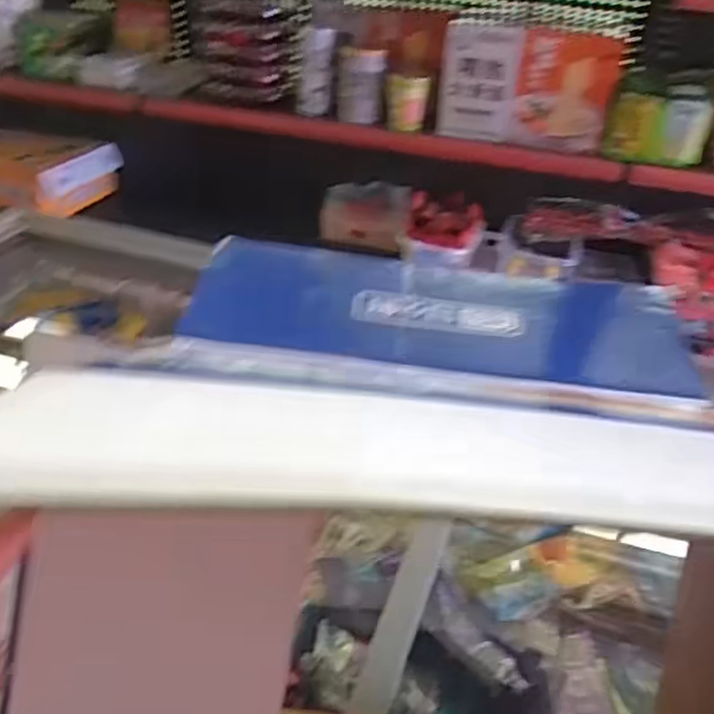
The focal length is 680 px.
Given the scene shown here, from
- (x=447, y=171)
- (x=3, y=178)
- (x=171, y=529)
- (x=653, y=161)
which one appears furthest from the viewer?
(x=3, y=178)

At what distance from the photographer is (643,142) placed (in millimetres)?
1479

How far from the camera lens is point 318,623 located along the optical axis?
0.677 metres

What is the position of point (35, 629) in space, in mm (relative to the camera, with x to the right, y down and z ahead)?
(-161, 137, 342)

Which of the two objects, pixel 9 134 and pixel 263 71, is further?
pixel 9 134

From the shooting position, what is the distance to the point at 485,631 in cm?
65.0

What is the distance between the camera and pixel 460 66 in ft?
5.033

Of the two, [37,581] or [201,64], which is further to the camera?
[201,64]

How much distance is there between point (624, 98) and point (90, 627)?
1.525m

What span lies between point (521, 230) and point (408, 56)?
52.8 centimetres

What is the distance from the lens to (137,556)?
378 mm

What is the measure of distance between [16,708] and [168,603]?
8.5 centimetres

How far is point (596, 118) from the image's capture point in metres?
1.548

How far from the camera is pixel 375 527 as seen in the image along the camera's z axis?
76.3 centimetres

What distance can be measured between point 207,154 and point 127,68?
0.577 m

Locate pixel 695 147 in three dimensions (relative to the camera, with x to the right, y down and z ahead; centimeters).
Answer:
(72.2, -44.6, 145.2)

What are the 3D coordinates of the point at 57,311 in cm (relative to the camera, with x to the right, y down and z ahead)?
(-50.8, -7.7, 115.7)

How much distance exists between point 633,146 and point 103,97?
141.5 cm

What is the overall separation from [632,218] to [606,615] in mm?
1328

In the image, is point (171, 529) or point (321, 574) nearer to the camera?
point (171, 529)

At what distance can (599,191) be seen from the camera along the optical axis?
6.114 ft

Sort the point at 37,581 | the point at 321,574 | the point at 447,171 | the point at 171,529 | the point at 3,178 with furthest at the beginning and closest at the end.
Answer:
the point at 3,178 > the point at 447,171 > the point at 321,574 > the point at 171,529 > the point at 37,581

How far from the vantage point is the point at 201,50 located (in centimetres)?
181.7
